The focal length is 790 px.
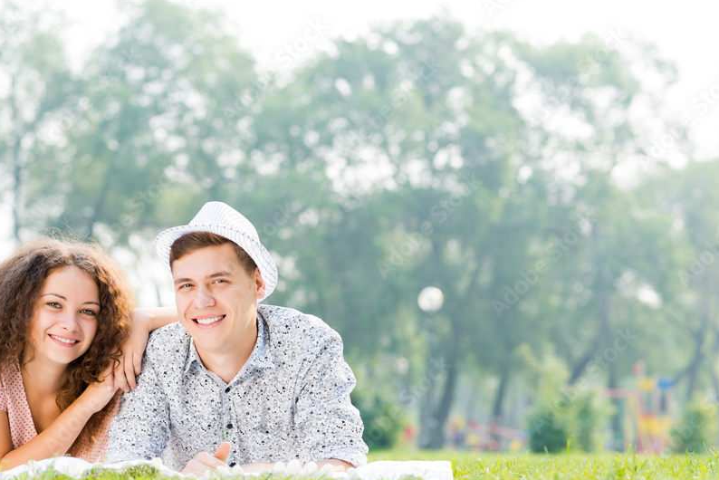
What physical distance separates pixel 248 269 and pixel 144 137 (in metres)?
23.6

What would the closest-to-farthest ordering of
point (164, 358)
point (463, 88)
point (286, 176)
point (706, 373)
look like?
point (164, 358) → point (286, 176) → point (463, 88) → point (706, 373)

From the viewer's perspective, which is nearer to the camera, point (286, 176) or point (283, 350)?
point (283, 350)

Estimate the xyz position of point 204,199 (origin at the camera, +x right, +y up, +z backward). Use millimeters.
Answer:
(-5620, 1458, -28367)

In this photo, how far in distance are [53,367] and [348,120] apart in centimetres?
2494

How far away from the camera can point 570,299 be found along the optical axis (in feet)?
99.8

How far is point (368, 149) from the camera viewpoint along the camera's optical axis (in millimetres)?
29144

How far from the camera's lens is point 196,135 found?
28.2m

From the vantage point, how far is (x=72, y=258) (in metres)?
4.71

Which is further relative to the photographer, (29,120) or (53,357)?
(29,120)

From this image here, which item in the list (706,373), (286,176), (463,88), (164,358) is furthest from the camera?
(706,373)

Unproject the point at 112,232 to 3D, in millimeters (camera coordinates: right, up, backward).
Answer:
(-8632, 271, -27283)

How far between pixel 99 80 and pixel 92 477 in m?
25.7

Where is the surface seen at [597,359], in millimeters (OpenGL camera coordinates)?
(9209, -4623, -30945)

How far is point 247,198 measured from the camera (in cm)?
2616

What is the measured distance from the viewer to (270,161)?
2896 centimetres

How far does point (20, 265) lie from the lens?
4.62 m

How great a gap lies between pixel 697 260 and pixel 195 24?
907 inches

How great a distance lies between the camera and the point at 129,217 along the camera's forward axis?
26975 millimetres

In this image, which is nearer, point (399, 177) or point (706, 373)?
point (399, 177)

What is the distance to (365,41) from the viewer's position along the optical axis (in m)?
30.6

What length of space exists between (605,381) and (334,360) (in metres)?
52.0

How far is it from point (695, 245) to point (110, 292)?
115ft
